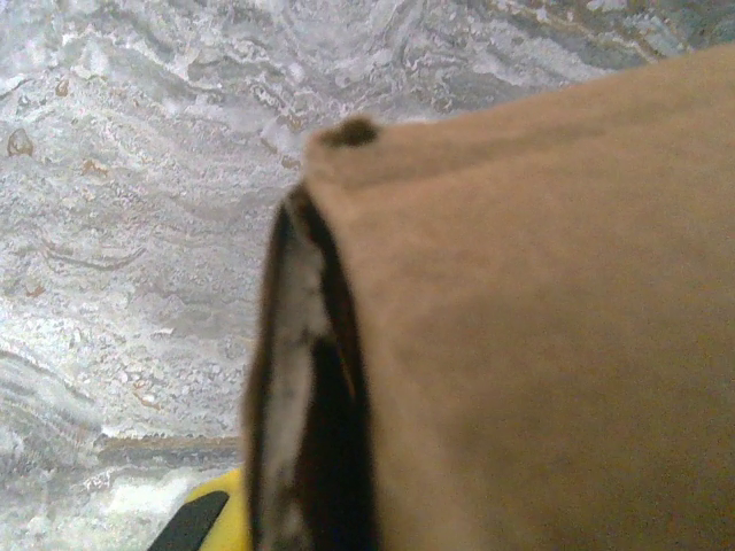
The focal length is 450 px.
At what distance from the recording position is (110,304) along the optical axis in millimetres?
201

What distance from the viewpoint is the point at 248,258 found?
198 mm

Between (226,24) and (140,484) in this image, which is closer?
(140,484)

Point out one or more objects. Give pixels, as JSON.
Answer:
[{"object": "cardboard wall", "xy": [541, 346]}]

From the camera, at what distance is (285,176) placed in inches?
7.94

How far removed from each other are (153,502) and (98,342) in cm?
7.3

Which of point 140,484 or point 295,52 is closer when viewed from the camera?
point 140,484

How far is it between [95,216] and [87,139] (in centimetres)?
4.0

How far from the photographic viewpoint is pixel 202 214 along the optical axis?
0.666 feet

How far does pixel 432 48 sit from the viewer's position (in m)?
0.204

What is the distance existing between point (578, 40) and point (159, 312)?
221mm

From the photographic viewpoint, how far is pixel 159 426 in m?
0.191

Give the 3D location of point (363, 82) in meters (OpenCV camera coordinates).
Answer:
(-0.004, -0.088, 0.205)

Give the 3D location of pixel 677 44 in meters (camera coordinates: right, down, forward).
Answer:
(0.131, -0.100, 0.192)

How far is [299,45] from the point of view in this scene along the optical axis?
211 mm

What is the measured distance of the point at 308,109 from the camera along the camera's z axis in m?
0.205

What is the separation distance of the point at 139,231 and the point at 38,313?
6.0 cm
